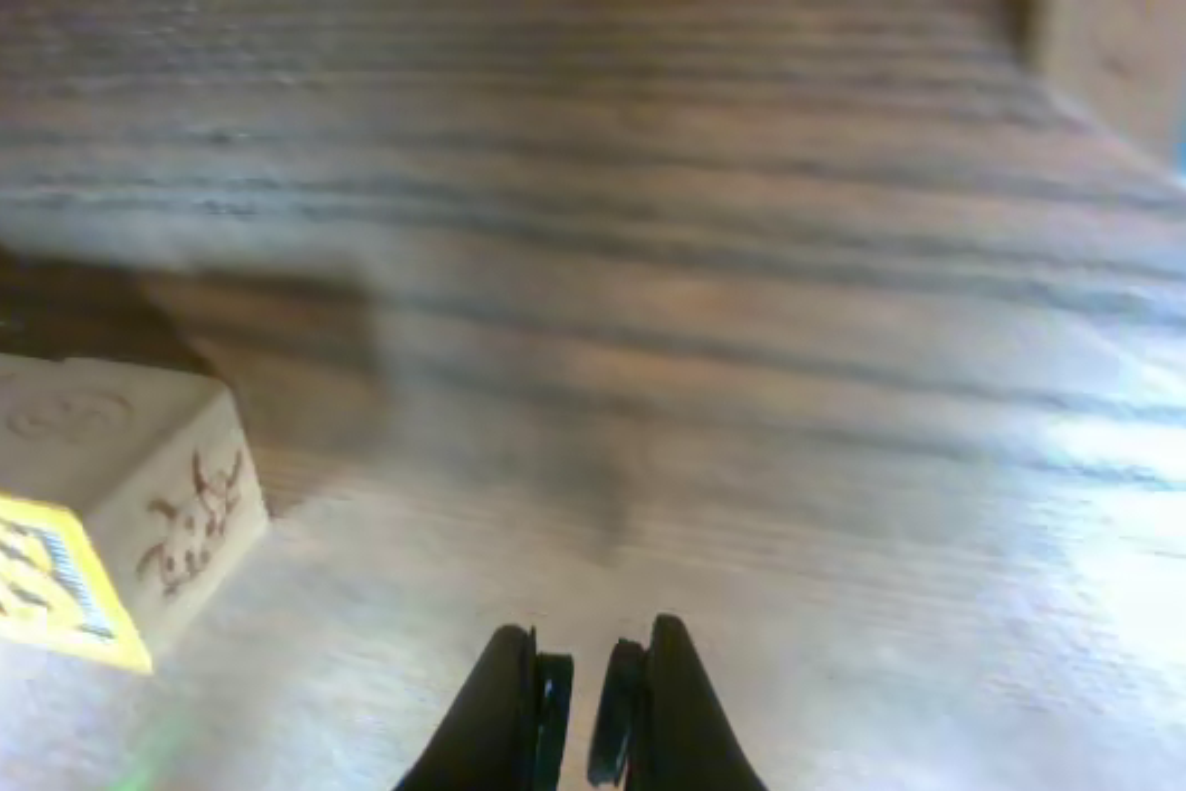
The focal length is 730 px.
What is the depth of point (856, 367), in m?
0.08
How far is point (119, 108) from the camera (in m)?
0.09
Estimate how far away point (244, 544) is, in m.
0.12
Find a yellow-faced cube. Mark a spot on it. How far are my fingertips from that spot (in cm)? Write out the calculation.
Where the fingertips would meet: at (539, 666), depth ≈ 9.5 cm
Yellow-faced cube: at (83, 481), depth ≈ 9.0 cm
Ahead = object depth − fingertip depth = 9.0 − 9.5 = -0.5 cm
Right of the fingertips ≈ -5.7 cm
Down from the fingertips ≈ -2.5 cm
Distance = √(ahead² + right² + down²) = √((-0.5)² + (-5.7)² + (-2.5)²) = 6.2 cm
